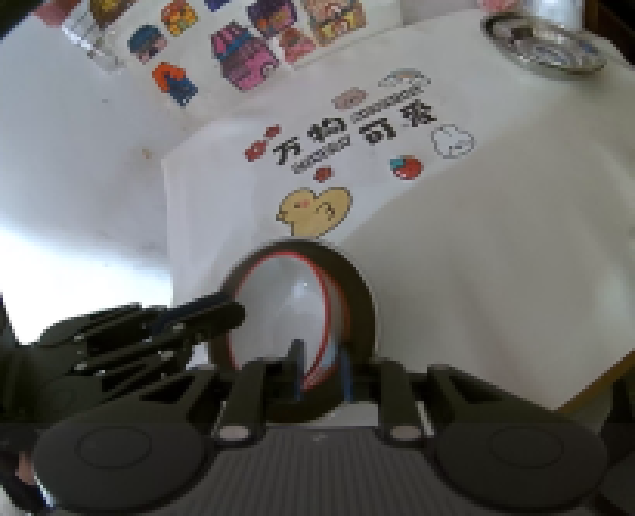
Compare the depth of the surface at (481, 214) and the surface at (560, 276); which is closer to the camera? The surface at (560, 276)
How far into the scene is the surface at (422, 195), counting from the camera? Roughly 232 mm
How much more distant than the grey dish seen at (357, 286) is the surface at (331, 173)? Roughly 101 mm
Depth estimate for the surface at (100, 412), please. Roughly 50 mm
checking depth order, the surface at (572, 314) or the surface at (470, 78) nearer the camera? The surface at (572, 314)
